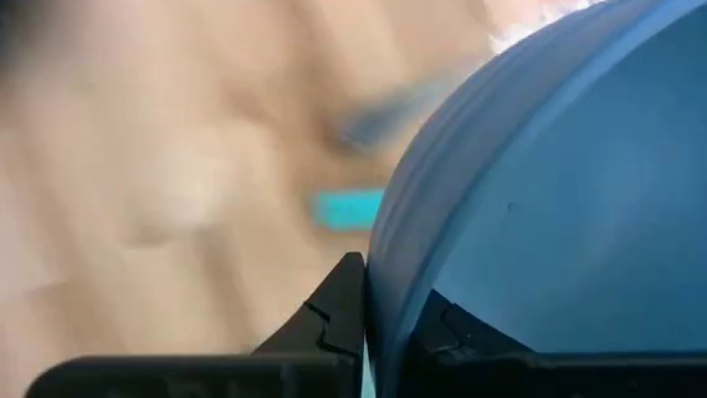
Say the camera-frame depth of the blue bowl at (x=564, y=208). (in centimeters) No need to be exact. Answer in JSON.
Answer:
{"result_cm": 12}
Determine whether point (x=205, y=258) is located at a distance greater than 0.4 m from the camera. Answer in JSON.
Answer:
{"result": false}
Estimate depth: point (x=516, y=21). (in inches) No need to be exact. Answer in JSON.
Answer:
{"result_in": 10}
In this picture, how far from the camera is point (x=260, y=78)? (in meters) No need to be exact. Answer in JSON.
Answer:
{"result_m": 0.23}
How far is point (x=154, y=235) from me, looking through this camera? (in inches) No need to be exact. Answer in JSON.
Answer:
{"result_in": 9}
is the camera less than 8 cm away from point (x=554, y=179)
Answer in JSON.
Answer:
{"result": false}
